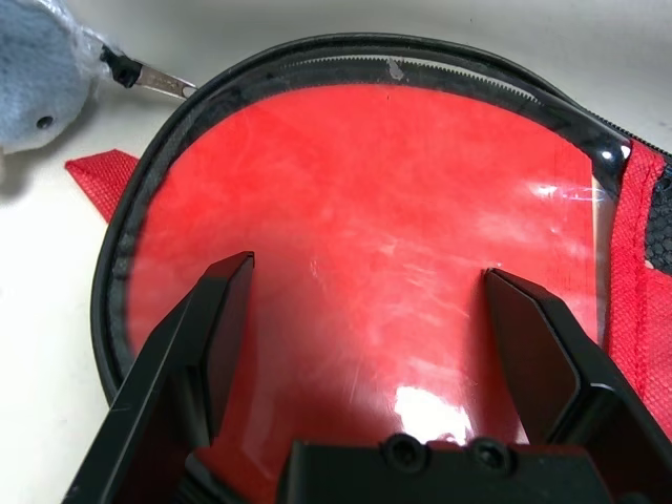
Q: What margin of depth does pixel (278, 275) have over pixel (113, 425)? [cm] Answer in JSON.
A: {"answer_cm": 6.0}
Q: I want to know how far the ping-pong paddle at (368, 273) is from the camera. [cm] Answer in JSON.
A: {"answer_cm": 12.7}
Q: Ranking pixel (173, 142) and pixel (122, 27) by distance from the camera, which comes out farther? Answer in JSON.
A: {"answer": "pixel (122, 27)"}
Q: How much distance separates the camera from pixel (459, 223)? [cm] Answer in JSON.
A: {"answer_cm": 14.0}
Q: At what distance from the camera does pixel (141, 330) appear? [cm] Answer in JSON.
A: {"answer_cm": 12.7}
Q: Depth estimate for pixel (381, 340), please. [cm] Answer in JSON.
A: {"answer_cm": 12.2}
